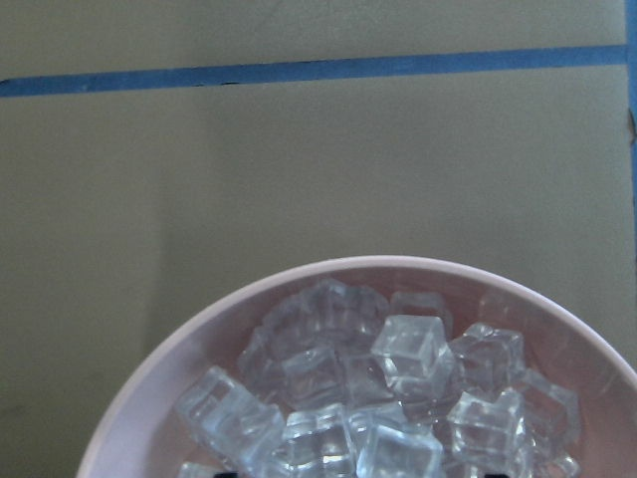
- Between point (28, 356) and point (488, 443), how far is it? (in cm) Number only.
= 23.3
- For this image, is the camera closer to point (28, 356) or not, when compared with point (212, 312)?
= No
- i need the depth for point (196, 166)
(in cm) Number only.
= 24.5
- How far into the scene is point (488, 443), counting from the camera? (in cm) Number only.
= 17.9
